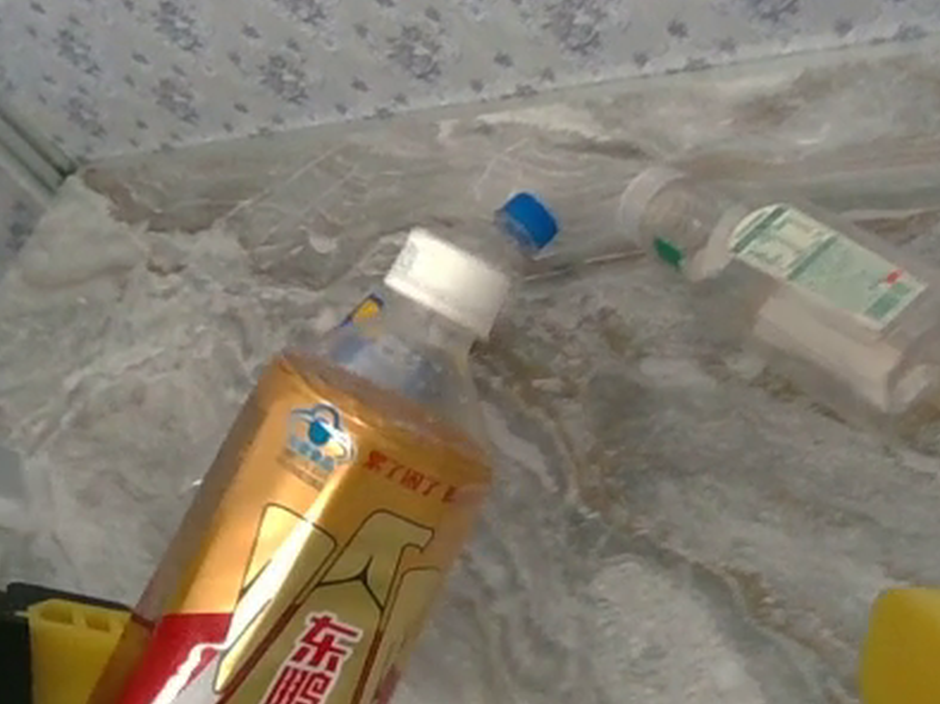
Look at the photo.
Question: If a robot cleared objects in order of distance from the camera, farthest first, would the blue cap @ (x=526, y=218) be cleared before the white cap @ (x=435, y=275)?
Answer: yes

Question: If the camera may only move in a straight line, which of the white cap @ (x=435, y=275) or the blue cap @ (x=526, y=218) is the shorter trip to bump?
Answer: the white cap

